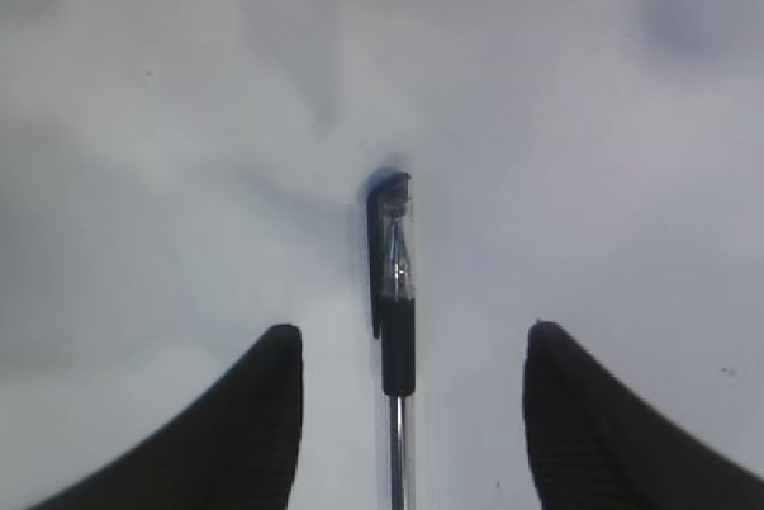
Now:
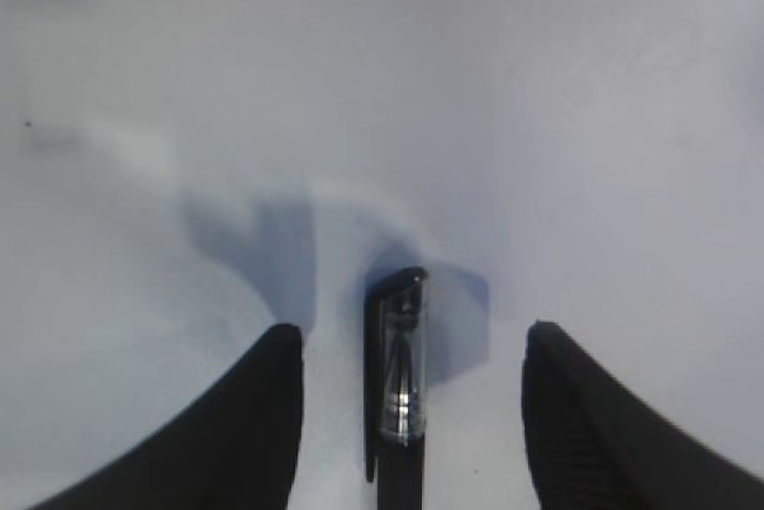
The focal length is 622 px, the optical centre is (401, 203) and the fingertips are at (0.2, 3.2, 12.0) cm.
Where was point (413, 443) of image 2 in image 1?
[406, 301]
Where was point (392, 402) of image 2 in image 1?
[390, 271]
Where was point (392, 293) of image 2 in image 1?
[386, 189]
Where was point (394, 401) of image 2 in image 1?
[392, 269]
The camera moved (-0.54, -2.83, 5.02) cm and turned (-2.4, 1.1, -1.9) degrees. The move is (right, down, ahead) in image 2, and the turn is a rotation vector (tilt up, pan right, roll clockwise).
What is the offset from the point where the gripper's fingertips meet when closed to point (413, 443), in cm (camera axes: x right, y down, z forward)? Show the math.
Same point in image 1: (406, 301)
Lens distortion: small
With the camera's turn undone = (406, 301) rotated by (2.4, -1.1, 1.9) degrees = (391, 274)
Shift in y = 274 − 443 = -169 px
Pixels from centre = 274 − 203 = 71 px
Depth = (focal length × move down − pixels from centre × move ahead) ÷ shift = (622 × (-2.83) − 71 × 5.02) ÷ (-169) = (-1760.26 − 356.42) ÷ (-169) = -2116.68 ÷ (-169) = 12.5 cm
Right of the camera = (x − centre x) × depth ÷ focal length = (413 − 401) × 12.5 ÷ 622 = 0.2 cm
Down from the camera = (y − centre y) × depth ÷ focal length = (443 − 203) × 12.5 ÷ 622 = 4.8 cm
From the fingertips = (right, down, depth) − fingertips = (0.2, 4.8, 12.5) − (0.2, 3.2, 12.0) = (0.0, 1.6, 0.5) cm
Would closing now pinch that exact spot? maybe
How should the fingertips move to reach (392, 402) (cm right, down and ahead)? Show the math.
Same point in image 1: (390, 271)
Lens distortion: small
With the camera's turn undone = (390, 271) rotated by (2.4, -1.1, 1.9) degrees = (376, 244)
Shift in y = 244 − 402 = -158 px
Pixels from centre = 244 − 203 = 41 px
Depth = (focal length × move down − pixels from centre × move ahead) ÷ shift = (622 × (-2.83) − 41 × 5.02) ÷ (-158) = (-1760.26 − 205.82) ÷ (-158) = -1966.08 ÷ (-158) = 12.4 cm
Right of the camera = (x − centre x) × depth ÷ focal length = (392 − 401) × 12.4 ÷ 622 = -0.2 cm
Down from the camera = (y − centre y) × depth ÷ focal length = (402 − 203) × 12.4 ÷ 622 = 4.0 cm
From the fingertips = (right, down, depth) − fingertips = (-0.2, 4.0, 12.4) − (0.2, 3.2, 12.0) = (-0.4, 0.8, 0.4) cm
Would closing now pinch that exact spot? yes
